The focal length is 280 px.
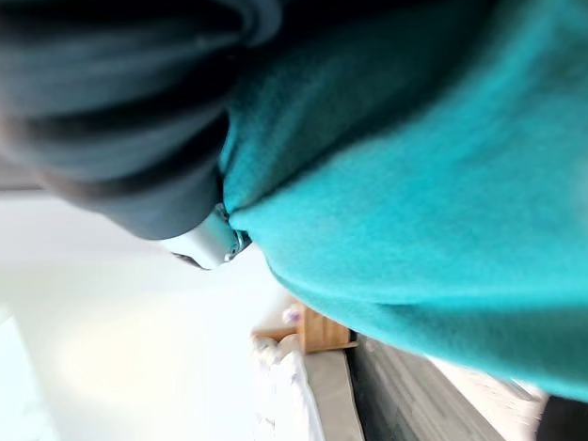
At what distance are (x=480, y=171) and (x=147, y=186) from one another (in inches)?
4.55

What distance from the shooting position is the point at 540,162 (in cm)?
8.3

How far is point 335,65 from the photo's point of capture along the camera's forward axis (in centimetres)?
9.5

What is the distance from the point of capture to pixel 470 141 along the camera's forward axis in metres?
0.086

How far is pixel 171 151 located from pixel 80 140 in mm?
27

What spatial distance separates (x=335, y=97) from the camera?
0.099 meters

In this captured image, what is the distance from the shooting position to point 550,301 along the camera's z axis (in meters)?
0.097

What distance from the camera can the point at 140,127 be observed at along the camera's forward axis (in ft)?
0.286

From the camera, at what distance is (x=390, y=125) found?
9.1cm

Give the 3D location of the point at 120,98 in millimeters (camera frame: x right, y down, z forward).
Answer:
(-49, -35, 81)

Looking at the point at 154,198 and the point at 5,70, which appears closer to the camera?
the point at 5,70

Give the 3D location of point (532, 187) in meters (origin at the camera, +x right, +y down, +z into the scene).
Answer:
(0.070, -0.010, 0.087)

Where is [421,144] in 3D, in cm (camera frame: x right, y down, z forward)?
(3.9, -2.3, 9.0)

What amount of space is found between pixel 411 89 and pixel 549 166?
4.5 cm

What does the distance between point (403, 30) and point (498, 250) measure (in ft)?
0.246

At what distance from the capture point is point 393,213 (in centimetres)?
10.3

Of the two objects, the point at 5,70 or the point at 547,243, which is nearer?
the point at 5,70

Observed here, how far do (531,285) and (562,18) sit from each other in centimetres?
7.9

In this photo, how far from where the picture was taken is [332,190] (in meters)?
0.102
